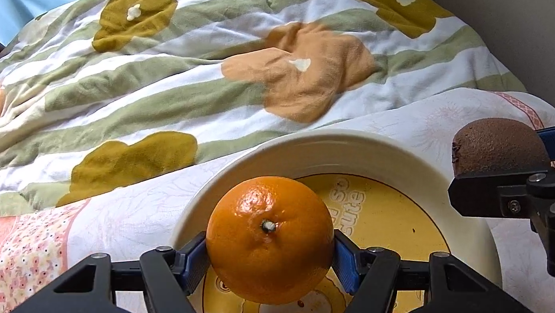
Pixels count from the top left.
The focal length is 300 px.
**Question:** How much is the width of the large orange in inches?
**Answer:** 2.2 inches.

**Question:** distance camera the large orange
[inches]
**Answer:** 4.6 inches.

